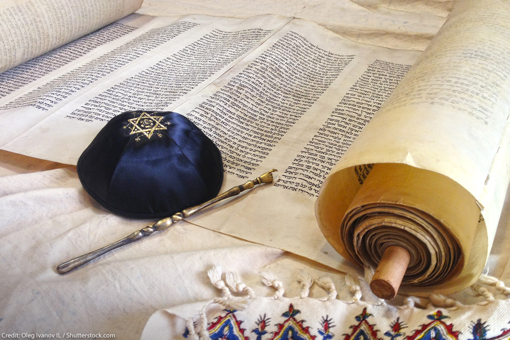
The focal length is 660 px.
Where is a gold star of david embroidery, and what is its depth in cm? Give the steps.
Location: (146, 125)
Endpoints: (128, 125), (166, 126)
Size in pixels = √((166 − 128)² + (126 − 125)²) = 38 px
True size ≈ 4.4 cm
Depth = focal length × true size ÷ size in pixels = 660 × 4.4 ÷ 38 = 76.4 cm
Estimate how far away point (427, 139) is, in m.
0.61
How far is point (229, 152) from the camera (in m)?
0.87
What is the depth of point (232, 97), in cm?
97.6
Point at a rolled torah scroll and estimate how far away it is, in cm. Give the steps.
Location: (406, 224)
Endpoints: (321, 192), (485, 255)
Size in pixels = √((485 − 321)² + (255 − 192)²) = 176 px
True size ≈ 16.6 cm
Depth = focal length × true size ÷ size in pixels = 660 × 16.6 ÷ 176 = 62.3 cm
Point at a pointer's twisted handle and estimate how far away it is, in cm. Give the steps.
Location: (162, 223)
Endpoints: (56, 271), (275, 170)
Size in pixels = √((275 − 56)² + (271 − 170)²) = 241 px
True size ≈ 26.6 cm
Depth = focal length × true size ÷ size in pixels = 660 × 26.6 ÷ 241 = 72.8 cm
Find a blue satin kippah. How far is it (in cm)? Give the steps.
Location: (150, 164)
Endpoints: (77, 166), (222, 164)
Size in pixels = √((222 − 77)² + (166 − 164)²) = 145 px
True size ≈ 16.6 cm
Depth = focal length × true size ÷ size in pixels = 660 × 16.6 ÷ 145 = 75.6 cm
